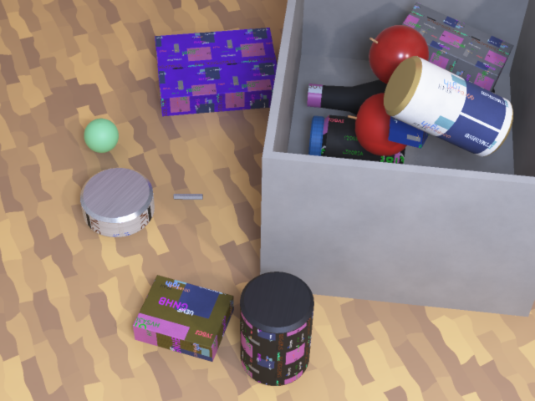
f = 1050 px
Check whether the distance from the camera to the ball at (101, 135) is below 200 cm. yes
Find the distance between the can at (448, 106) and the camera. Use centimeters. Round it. approx. 105 cm
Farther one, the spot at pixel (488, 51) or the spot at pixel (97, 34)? the spot at pixel (97, 34)
